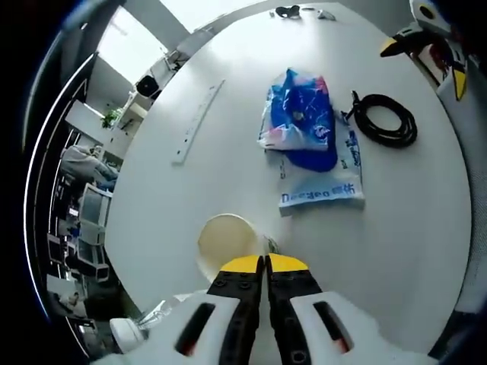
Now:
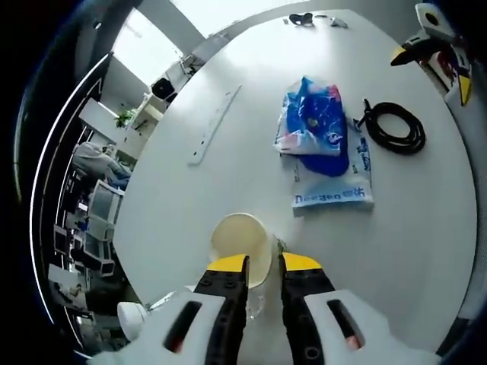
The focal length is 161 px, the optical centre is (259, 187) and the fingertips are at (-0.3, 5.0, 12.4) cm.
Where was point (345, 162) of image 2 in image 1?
[334, 157]
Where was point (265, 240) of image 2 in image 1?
[255, 241]
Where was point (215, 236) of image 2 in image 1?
[202, 239]
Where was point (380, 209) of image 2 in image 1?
[371, 206]
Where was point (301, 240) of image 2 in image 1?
[290, 240]
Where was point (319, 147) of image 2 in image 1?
[305, 141]
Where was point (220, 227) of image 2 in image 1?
[206, 229]
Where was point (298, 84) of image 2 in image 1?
[283, 76]
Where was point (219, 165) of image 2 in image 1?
[203, 163]
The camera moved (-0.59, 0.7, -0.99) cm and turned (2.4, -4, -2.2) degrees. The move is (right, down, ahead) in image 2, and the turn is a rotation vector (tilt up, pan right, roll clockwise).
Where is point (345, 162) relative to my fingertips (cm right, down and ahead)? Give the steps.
Match in image 1: (334, 157)
Lens distortion: too large to triangulate
Estimated depth ≈ 19.6 cm
Right of the camera ≈ 11.9 cm
Down from the camera ≈ -3.4 cm
Offset = (right, down, depth) − fingertips = (11.9, -3.4, 19.6) − (-0.3, 5.0, 12.4) = (12.2, -8.4, 7.2) cm
Would closing now pinch that exact spot? no
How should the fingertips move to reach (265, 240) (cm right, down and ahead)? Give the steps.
Match in image 1: (255, 241)
Lens distortion: too large to triangulate
Estimated depth ≈ 13.6 cm
Right of the camera ≈ 0.6 cm
Down from the camera ≈ 4.7 cm
Offset = (right, down, depth) − fingertips = (0.6, 4.7, 13.6) − (-0.3, 5.0, 12.4) = (0.9, -0.3, 1.2) cm
Would closing now pinch that exact spot? maybe
